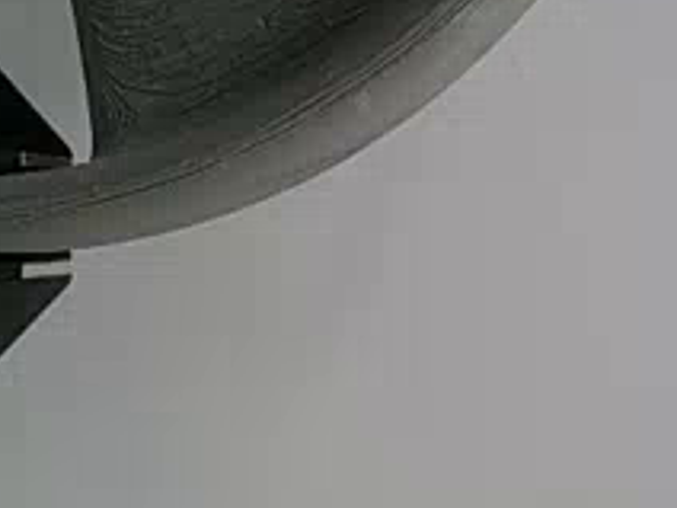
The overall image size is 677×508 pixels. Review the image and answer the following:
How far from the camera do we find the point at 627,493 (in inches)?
10.70

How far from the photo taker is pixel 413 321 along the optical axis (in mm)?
270

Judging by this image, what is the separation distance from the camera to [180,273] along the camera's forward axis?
27.3 cm

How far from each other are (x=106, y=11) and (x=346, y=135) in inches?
2.47

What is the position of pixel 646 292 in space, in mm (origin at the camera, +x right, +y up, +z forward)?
(118, -15, 264)

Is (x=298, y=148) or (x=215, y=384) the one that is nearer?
(x=298, y=148)

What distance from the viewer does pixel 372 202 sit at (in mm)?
266

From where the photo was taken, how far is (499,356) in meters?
0.269

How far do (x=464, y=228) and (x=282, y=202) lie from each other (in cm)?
7.1

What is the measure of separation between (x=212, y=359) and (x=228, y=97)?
0.158 meters

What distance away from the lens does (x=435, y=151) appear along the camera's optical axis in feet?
0.863

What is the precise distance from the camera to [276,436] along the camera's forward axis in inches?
10.91

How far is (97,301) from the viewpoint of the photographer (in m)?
0.276

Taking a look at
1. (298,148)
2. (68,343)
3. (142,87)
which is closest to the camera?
(298,148)

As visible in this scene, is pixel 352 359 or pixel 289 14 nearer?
pixel 289 14

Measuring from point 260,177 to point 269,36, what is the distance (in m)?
0.035

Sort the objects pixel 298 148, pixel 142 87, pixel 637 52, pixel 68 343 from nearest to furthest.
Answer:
pixel 298 148 → pixel 142 87 → pixel 637 52 → pixel 68 343

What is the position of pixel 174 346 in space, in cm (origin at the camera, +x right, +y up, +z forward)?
(-6.5, -3.6, 27.6)

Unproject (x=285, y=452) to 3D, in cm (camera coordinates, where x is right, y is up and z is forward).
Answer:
(-2.1, -7.8, 27.8)

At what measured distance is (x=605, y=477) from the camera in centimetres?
27.2

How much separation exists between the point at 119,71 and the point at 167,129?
0.016 metres

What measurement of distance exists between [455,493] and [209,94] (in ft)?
0.654
